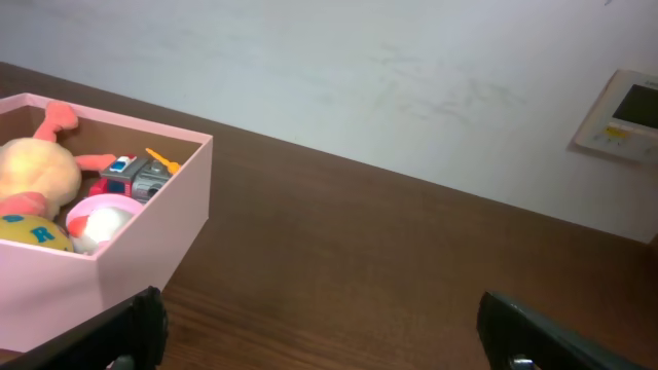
Query: How much more forward travel do the fingers need to be level with the ball seen at (26, 229), in cm?
Result: 11.1 cm.
Query: Measure the sideways offset of the ball seen at (26, 229) from the jaws. Use cm.
Result: Left by 19.7 cm.
